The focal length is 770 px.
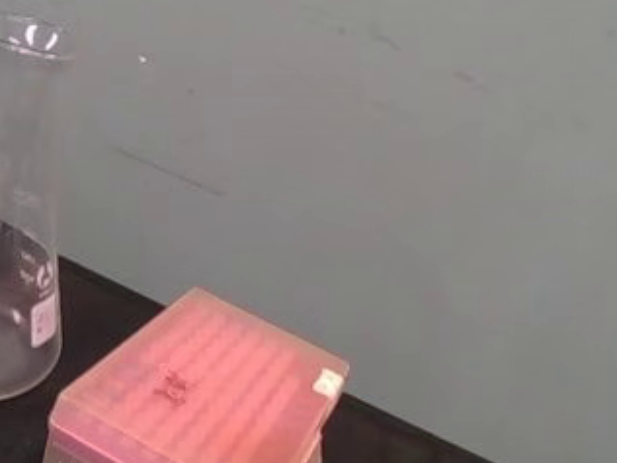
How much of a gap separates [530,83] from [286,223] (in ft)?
0.767

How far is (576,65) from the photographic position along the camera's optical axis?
594 millimetres

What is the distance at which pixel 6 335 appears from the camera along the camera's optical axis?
0.310 m

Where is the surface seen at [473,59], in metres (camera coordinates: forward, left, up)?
(0.613, -0.126, 0.132)

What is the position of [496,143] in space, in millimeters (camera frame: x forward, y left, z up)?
(625, -147, 69)

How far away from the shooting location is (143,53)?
0.690 meters

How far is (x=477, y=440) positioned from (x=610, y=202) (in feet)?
0.792

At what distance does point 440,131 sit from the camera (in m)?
0.635

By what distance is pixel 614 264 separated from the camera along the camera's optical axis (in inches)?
24.63

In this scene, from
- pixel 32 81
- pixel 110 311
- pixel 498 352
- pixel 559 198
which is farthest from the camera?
pixel 498 352

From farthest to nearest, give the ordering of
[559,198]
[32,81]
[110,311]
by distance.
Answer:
[559,198]
[110,311]
[32,81]

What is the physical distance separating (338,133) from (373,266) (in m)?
0.120

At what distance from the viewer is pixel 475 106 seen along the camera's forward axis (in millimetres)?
622

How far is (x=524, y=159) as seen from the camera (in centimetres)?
62.2

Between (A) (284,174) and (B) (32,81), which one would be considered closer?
(B) (32,81)

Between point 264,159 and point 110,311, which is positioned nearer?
point 110,311

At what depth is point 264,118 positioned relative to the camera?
26.58 inches

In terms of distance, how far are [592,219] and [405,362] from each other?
0.201 meters

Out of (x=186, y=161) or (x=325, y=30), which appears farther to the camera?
(x=186, y=161)

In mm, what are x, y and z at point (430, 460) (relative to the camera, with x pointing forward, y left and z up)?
(404, -63, -119)

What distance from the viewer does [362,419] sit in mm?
413

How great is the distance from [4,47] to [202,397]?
15.0 centimetres
